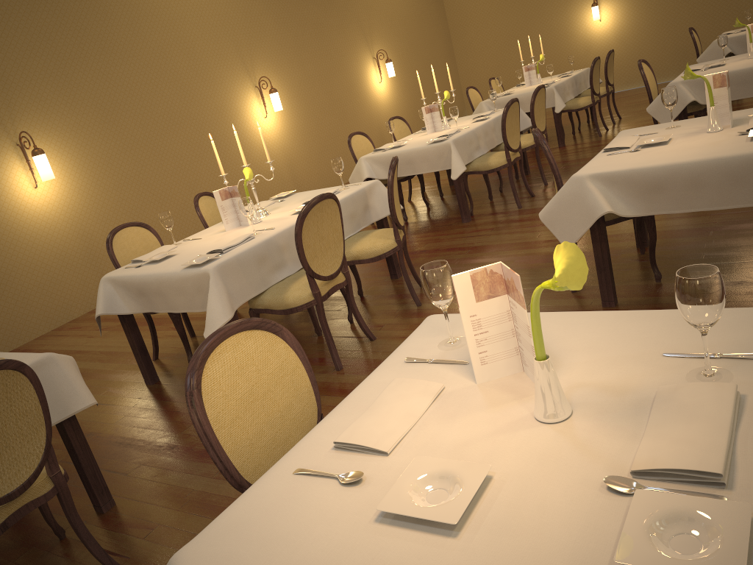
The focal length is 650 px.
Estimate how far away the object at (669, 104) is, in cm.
370.3
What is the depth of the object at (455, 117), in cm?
622.4
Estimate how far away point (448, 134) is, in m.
6.09
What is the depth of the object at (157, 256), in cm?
399.5
